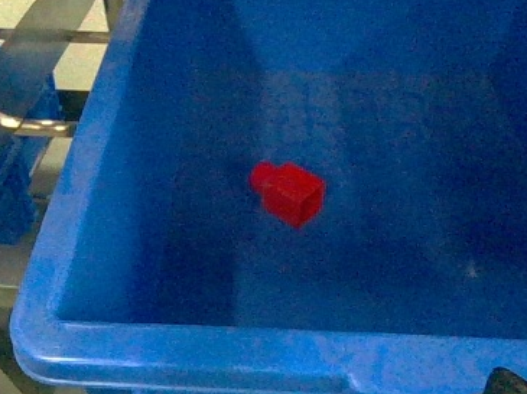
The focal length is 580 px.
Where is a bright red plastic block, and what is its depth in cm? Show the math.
Pixel: (292, 192)
Edge pixels: (251, 172), (320, 209)
Size in the image = √((320 − 251)² + (209 − 172)²) = 78 px
Actual size ≈ 6.3 cm
Depth = focal length × actual size ÷ size in the image = 580 × 6.3 ÷ 78 = 46.8 cm
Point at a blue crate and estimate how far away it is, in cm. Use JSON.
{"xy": [160, 286], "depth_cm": 43.1}
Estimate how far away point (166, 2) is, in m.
0.429
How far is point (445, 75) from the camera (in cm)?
61.2
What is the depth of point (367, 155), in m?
0.529
